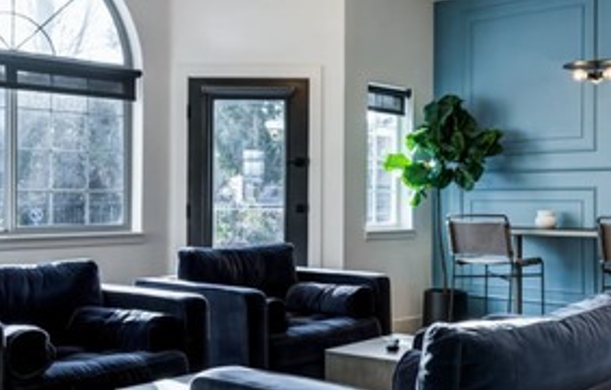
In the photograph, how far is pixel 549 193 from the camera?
6045mm

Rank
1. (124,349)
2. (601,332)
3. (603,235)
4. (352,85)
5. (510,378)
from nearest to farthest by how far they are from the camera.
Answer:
1. (510,378)
2. (601,332)
3. (124,349)
4. (603,235)
5. (352,85)

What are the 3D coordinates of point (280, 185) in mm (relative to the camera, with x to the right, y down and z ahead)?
(-175, -67, 5783)

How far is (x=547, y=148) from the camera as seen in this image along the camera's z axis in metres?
6.06

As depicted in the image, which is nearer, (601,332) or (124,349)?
(601,332)

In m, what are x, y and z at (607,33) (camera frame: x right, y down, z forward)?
(2.22, -1.18, 5.76)

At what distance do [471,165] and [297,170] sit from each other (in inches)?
52.4

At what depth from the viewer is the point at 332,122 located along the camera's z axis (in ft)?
18.7

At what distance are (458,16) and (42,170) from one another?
11.6ft

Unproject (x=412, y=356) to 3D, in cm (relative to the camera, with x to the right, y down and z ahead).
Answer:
(25, 37, 179)

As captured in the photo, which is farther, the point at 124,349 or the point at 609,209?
the point at 609,209

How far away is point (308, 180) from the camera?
5.75m

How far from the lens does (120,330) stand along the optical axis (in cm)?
342

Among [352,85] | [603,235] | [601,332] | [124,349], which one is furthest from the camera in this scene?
[352,85]

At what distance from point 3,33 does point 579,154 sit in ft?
13.4

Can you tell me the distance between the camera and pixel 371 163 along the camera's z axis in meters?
6.43

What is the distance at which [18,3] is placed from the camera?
5.11 m

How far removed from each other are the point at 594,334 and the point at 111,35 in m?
4.46

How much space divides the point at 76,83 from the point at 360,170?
2.07 metres

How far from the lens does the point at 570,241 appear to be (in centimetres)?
591

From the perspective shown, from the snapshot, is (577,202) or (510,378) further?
(577,202)

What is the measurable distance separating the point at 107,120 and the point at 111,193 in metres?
0.51

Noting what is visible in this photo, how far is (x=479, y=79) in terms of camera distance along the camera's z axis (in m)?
6.45
